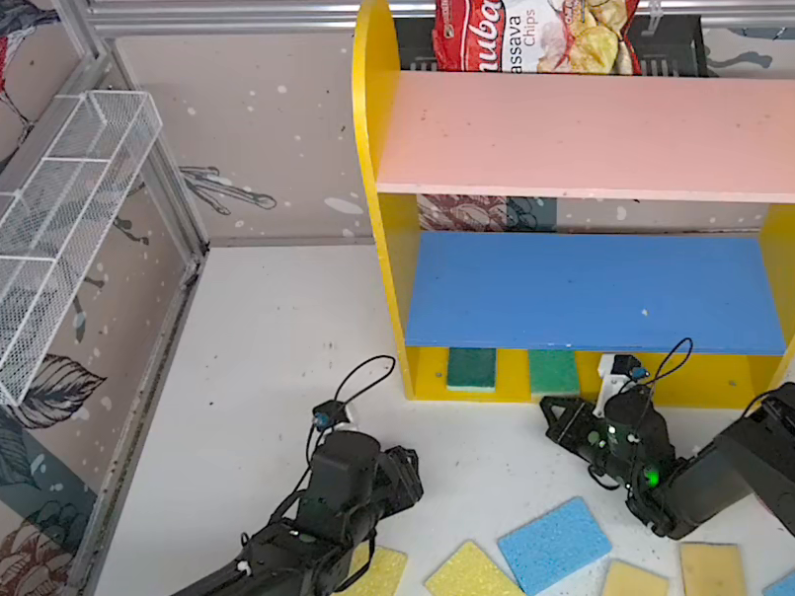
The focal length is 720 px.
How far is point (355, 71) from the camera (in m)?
0.657
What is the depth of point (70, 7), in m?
0.913
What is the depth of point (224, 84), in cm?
104.8
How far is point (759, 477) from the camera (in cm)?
57.7
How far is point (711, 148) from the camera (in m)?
0.760
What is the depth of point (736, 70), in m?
1.045
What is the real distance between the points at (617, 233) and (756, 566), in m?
0.601
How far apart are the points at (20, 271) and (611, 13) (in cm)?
73.1
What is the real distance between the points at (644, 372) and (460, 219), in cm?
47.9
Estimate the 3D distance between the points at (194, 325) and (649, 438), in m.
0.743
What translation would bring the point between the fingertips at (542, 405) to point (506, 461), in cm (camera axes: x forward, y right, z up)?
-3.4, -5.1, -7.1
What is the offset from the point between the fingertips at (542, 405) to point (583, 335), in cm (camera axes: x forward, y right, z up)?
-8.7, 4.7, 10.2
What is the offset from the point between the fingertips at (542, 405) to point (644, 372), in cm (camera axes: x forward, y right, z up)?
-7.7, 12.7, 5.3
